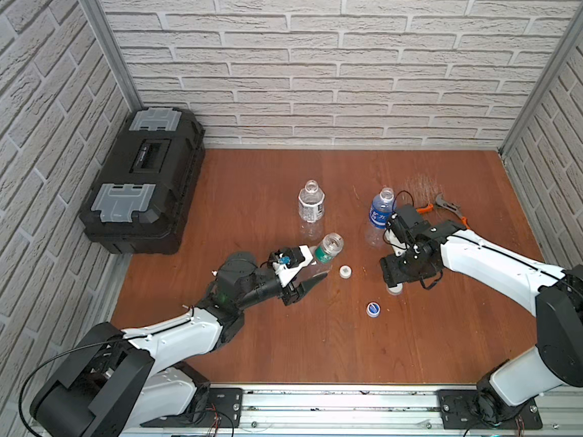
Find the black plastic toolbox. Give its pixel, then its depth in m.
(139, 200), 0.869 m
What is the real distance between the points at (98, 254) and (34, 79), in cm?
45.9
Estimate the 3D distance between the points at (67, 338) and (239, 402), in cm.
42.9
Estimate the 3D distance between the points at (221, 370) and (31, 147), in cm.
60.1
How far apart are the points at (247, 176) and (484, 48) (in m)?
0.769
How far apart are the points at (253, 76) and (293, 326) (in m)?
0.683
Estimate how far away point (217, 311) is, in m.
0.658
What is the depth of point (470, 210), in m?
1.079
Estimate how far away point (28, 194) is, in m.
0.719
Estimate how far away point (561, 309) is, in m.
0.445
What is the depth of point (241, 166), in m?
1.181
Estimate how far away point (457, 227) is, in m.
0.646
